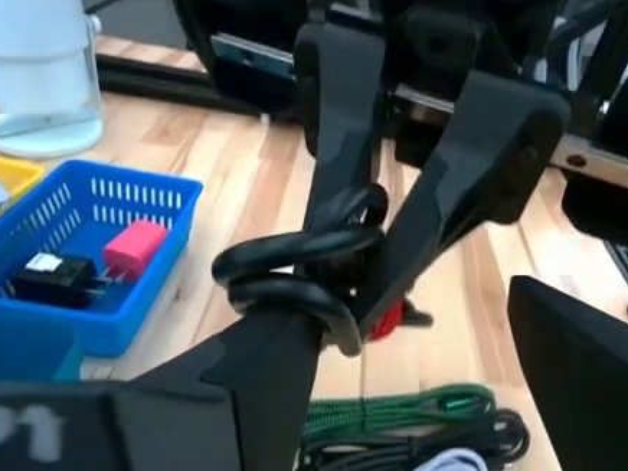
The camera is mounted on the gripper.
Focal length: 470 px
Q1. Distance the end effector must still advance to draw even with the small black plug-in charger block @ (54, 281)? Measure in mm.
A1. 175 mm

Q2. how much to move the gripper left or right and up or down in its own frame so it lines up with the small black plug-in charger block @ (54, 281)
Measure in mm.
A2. 223 mm to the left, then 89 mm down

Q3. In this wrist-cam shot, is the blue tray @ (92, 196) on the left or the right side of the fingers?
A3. Left

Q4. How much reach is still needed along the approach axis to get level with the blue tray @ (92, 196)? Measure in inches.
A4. 10.7 in

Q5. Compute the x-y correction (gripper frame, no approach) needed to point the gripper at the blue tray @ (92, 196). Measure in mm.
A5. 247 mm to the left, then 61 mm down

